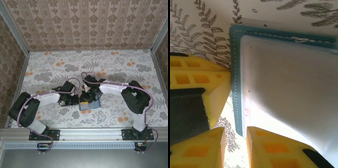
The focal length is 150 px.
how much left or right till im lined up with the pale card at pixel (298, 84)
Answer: Right: 0.035 metres.
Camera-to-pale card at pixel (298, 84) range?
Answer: 0.083 metres.
